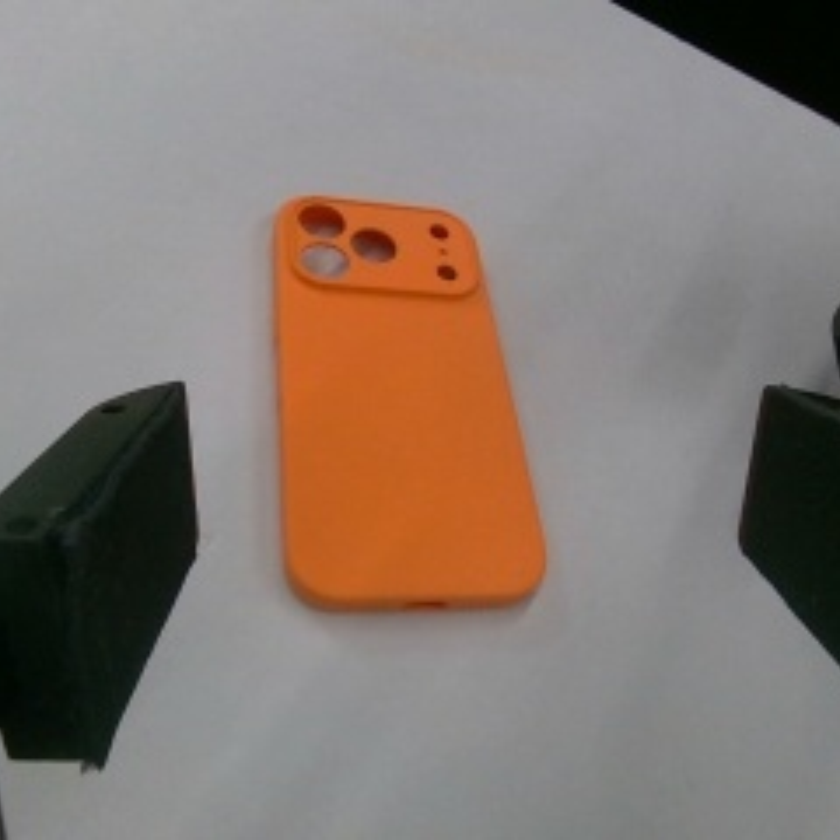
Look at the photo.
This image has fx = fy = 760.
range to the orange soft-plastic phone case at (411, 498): 219 mm.
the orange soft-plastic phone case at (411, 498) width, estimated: 73 mm.
